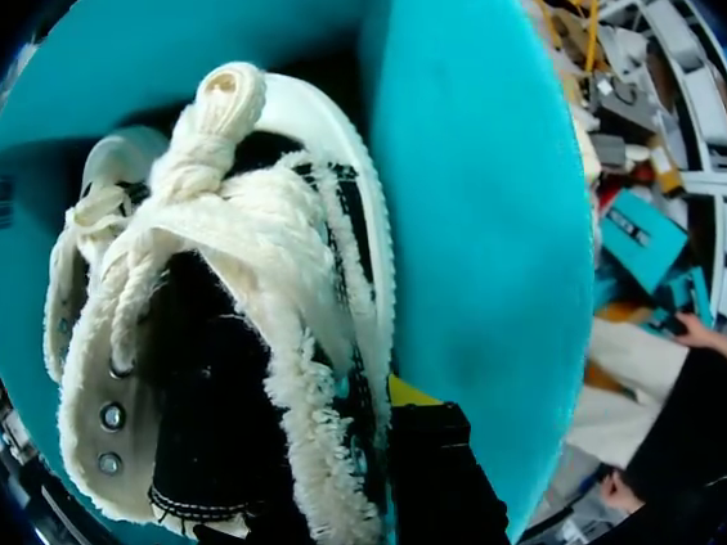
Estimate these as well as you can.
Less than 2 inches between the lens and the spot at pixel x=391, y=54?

No.

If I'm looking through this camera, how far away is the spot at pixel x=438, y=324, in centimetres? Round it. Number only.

11

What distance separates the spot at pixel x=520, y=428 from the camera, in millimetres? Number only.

60

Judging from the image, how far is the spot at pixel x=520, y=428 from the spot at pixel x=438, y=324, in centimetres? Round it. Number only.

5

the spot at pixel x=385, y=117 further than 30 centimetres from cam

No.

